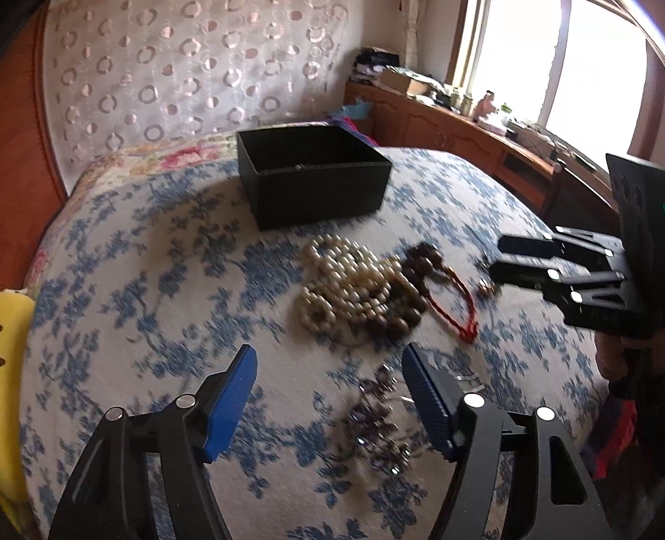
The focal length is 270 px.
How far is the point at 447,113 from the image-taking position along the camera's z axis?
4.143 feet

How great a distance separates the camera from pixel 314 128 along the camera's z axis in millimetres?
294

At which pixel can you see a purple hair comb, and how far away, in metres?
(374,418), 0.120 metres

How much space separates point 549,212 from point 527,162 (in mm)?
482

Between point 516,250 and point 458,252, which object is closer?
point 516,250

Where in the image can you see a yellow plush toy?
(3, 357)

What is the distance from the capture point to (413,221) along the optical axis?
0.884ft

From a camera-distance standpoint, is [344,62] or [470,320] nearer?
[470,320]

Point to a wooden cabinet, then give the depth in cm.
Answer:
(460,132), 122.9 cm

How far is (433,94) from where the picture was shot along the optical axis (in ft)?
4.826

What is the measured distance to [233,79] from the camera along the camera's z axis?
1500mm

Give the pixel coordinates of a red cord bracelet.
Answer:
(455,308)

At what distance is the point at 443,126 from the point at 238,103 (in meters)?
1.473

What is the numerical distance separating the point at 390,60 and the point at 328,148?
2110 millimetres

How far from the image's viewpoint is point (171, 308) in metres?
0.161

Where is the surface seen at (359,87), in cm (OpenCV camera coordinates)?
(22.3, -148.4, 179.1)

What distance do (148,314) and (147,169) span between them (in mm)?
1094

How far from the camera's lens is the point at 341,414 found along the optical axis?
130mm

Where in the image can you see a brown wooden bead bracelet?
(412, 317)

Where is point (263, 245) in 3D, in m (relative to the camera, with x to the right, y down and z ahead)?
(-0.057, -0.020, 0.215)

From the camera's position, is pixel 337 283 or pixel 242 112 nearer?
pixel 337 283

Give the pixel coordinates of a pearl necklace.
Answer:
[343, 280]

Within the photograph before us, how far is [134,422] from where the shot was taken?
5.8cm
